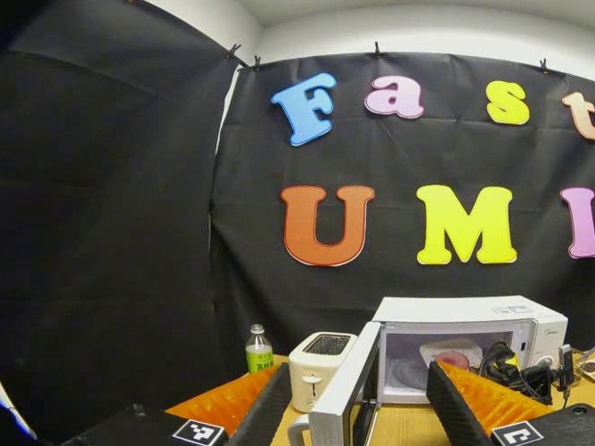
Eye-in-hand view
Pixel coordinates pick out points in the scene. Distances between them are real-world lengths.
The estimated distance from the spot at (427, 433) to the spot at (393, 216) is 70.1 centimeters.
The spot at (387, 401) sits 46.6 centimeters from the camera.
The spot at (176, 86) appears at a camera distance of 87.3 centimeters.
Compared with the spot at (427, 433), the spot at (385, 161) is farther from the lens by 56.0 centimeters.
In terms of distance to the camera, between the spot at (393, 216) and the spot at (338, 100) the larger belongs to the spot at (338, 100).
Measured in 3D, the distance from the spot at (387, 401) to the spot at (176, 86) is 124.6 centimeters.
